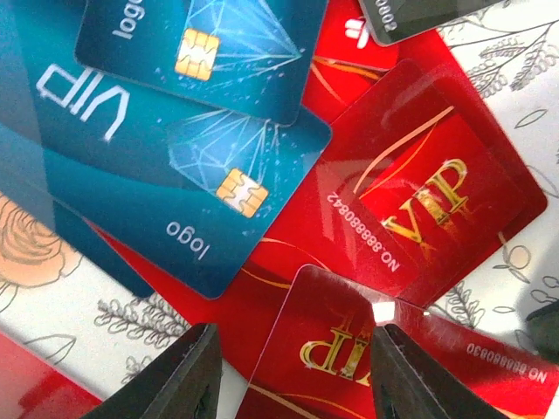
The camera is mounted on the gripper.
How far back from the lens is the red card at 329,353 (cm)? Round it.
The red card at 329,353 sits about 10 cm away.

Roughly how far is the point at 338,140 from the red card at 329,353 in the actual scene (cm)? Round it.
My estimate is 6 cm.

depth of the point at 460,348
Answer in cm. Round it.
Looks like 11 cm.

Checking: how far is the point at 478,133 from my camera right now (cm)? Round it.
Maybe 10 cm.

